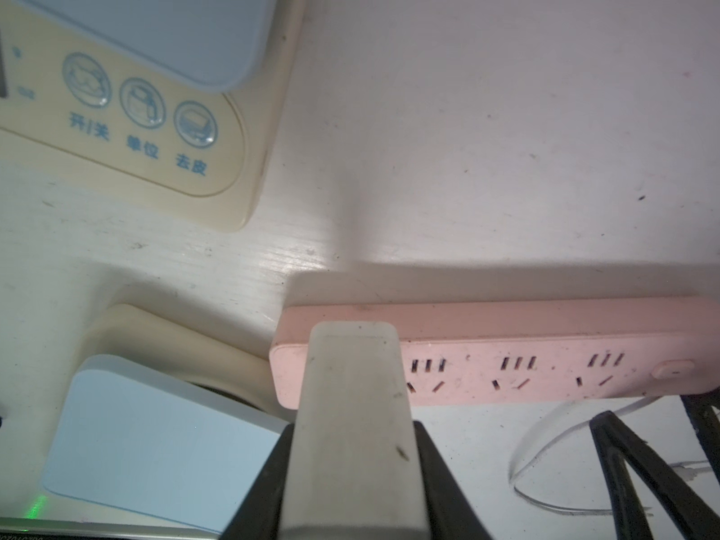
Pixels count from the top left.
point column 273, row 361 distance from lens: 13.6 centimeters
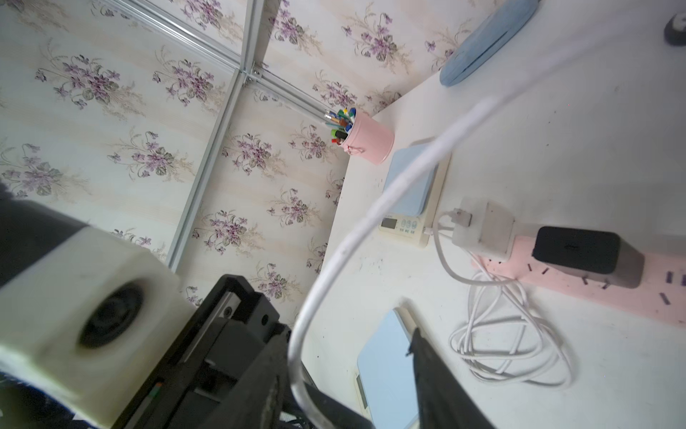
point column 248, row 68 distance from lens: 67.9 centimeters
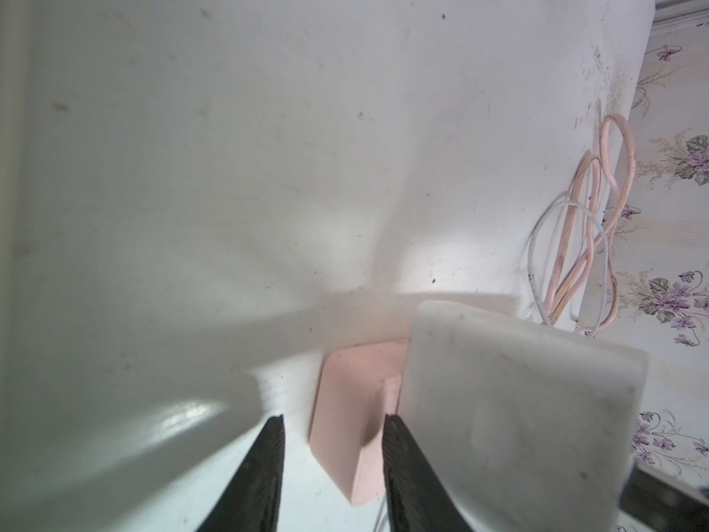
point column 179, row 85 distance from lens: 6.3 centimeters
